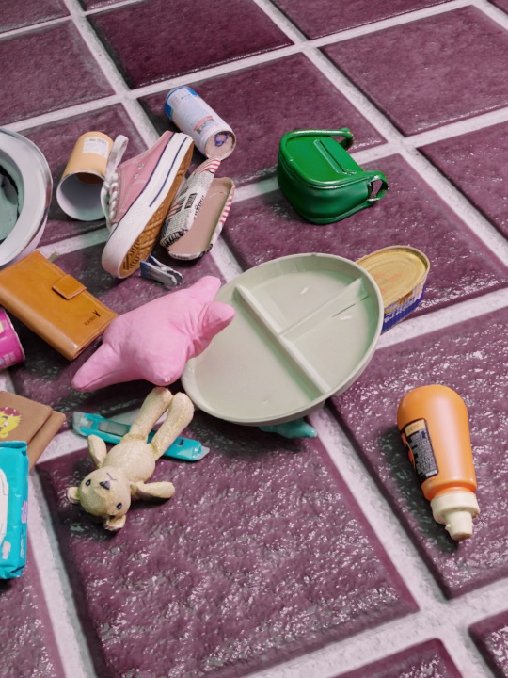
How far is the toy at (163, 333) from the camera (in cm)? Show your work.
Edges: (71, 384), (233, 308)
Physical size: about 19.1 cm
Size in the image = sqrt((233 - 71)^2 + (384 - 308)^2) = 179 px
Focal length: about 860 px
Depth = focal length * physical size / size in the image = 860 * 19.1 / 179 = 91.8 cm
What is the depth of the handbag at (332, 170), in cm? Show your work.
Edges: (277, 181), (389, 181)
Physical size: about 14.5 cm
Size in the image = 389 - 277 = 112 px
Depth = focal length * physical size / size in the image = 860 * 14.5 / 112 = 111.3 cm
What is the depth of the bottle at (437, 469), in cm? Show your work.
Edges: (433, 384), (454, 541)
Physical size: about 14.9 cm
Size in the image = sqrt((454 - 433)^2 + (541 - 384)^2) = 158 px
Depth = focal length * physical size / size in the image = 860 * 14.9 / 158 = 81.1 cm
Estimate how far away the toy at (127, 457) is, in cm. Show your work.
Edges: (67, 497), (193, 405)
Physical size: about 15.5 cm
Size in the image = sqrt((193 - 67)^2 + (497 - 405)^2) = 156 px
Depth = focal length * physical size / size in the image = 860 * 15.5 / 156 = 85.4 cm
